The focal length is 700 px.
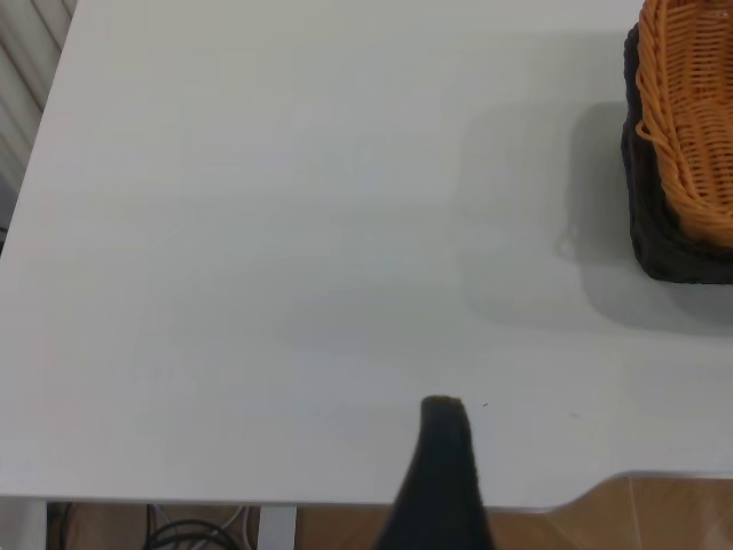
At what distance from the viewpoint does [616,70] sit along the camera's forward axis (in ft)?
1.97

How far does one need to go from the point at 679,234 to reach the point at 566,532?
964 mm

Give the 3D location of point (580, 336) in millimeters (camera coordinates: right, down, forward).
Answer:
(141, 37, 484)

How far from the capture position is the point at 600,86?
592 mm

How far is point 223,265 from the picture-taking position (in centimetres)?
51.3

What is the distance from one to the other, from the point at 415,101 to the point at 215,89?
0.548 feet

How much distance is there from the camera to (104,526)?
3.896 feet

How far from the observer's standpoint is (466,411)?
1.504 ft

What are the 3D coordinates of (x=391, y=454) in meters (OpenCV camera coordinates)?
(0.011, 0.109, 0.446)

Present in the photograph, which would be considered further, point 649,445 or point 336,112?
point 336,112

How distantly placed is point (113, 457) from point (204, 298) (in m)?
0.12

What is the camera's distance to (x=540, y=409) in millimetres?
459

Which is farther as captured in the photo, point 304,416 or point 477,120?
point 477,120

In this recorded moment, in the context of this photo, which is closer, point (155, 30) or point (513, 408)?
point (513, 408)

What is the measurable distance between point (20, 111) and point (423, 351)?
1.671 ft

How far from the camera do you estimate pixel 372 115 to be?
57.9 cm

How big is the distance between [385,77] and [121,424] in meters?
0.35

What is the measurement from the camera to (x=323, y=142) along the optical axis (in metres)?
0.56

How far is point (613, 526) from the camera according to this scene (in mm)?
1249

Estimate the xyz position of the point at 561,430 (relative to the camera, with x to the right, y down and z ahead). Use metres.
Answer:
(0.120, 0.094, 0.452)

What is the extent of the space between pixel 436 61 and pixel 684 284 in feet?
0.90
